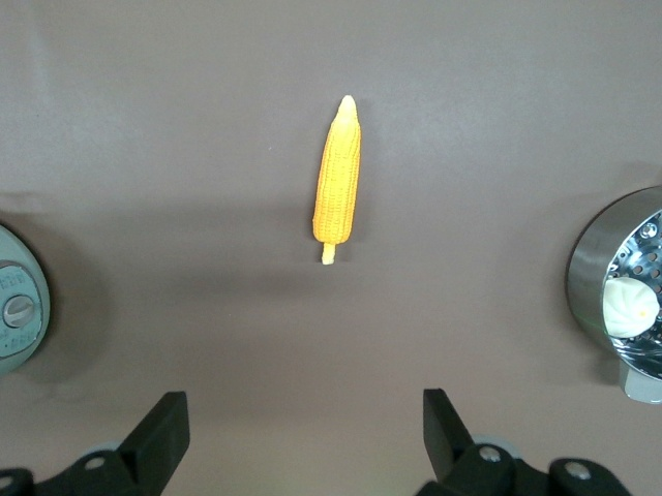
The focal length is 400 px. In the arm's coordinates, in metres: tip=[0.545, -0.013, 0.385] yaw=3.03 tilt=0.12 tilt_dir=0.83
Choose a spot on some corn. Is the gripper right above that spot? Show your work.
Corn: at (341, 157)
Spot straight below the gripper: (341, 239)
Gap right in the image ~ 0.002 m
Gap up in the image ~ 0.100 m
Image right, in the arm's axes = (cos(yaw), sin(yaw)) = (cos(3.03), sin(3.03)) = (-0.994, 0.111)
Image up, in the arm's axes = (-sin(yaw), cos(yaw)) = (-0.111, -0.994)
Move = gap right * image right + gap up * image up = 0.002 * (-0.994, 0.111) + 0.100 * (-0.111, -0.994) = (-0.013, -0.099) m
New position = tip + move = (0.545, -0.013) + (-0.013, -0.099) = (0.532, -0.112) m
Distance to move = sqrt((-0.013)**2 + (-0.099)**2) = 0.100 m
Lined up (within 0.02 m)? 0.100 >= 0.02, so no
